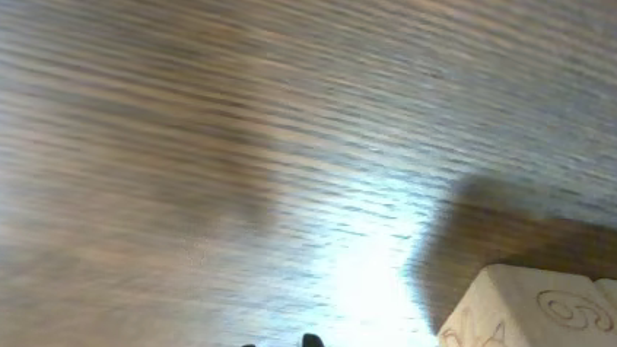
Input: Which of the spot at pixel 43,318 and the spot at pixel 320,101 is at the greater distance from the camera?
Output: spot at pixel 43,318
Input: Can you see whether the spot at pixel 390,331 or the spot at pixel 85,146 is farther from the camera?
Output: spot at pixel 390,331
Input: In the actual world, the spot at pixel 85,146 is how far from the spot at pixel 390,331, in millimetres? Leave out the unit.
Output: 89
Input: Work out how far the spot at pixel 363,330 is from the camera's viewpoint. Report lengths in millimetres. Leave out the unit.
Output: 125
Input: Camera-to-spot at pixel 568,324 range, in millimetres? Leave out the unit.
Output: 102
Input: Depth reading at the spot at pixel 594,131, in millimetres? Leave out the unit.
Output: 99
